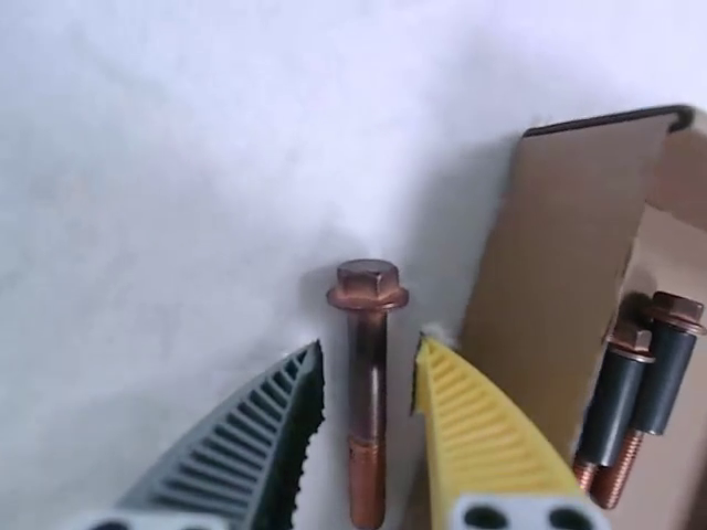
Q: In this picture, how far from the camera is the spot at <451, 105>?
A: 150 mm
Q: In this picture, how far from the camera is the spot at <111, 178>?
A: 123 mm
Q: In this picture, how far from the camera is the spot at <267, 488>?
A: 84 mm
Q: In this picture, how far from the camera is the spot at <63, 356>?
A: 123 mm
